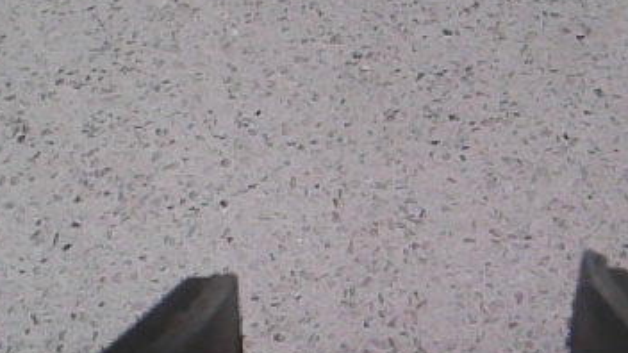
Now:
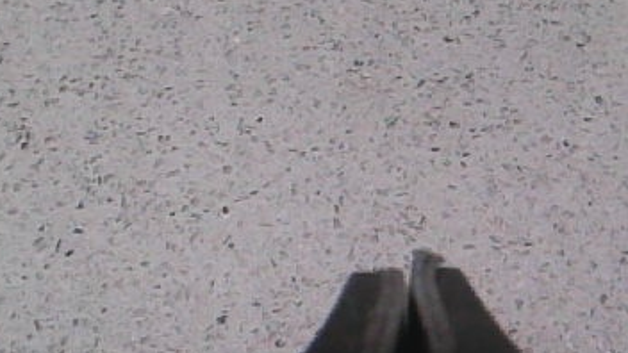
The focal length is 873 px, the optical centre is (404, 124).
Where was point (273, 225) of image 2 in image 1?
[272, 218]
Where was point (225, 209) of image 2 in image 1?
[223, 203]
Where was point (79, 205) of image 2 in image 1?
[76, 199]
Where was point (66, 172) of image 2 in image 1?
[64, 165]
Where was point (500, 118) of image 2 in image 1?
[499, 111]
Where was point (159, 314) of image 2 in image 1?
hidden
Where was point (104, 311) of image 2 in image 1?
[102, 305]
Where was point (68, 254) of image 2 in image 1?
[66, 247]
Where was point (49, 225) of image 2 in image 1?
[46, 219]
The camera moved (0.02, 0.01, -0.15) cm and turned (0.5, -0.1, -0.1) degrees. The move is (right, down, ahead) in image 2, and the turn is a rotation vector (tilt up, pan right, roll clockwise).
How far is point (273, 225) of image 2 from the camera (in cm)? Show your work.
In image 1: (272, 218)
Lens distortion: small
With the camera's turn undone = (272, 218) rotated by (-0.5, 0.1, 0.1) degrees = (273, 225)
Disparity in x = 273 - 273 = 0 px, too small to triangulate
Depth ~ 25.0 cm
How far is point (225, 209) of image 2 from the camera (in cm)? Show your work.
In image 1: (223, 203)
Lens distortion: small
With the camera's turn undone = (223, 203) rotated by (-0.5, 0.1, 0.1) degrees = (224, 210)
Disparity in x = 224 - 225 = -1 px, too small to triangulate
Depth ~ 25.2 cm
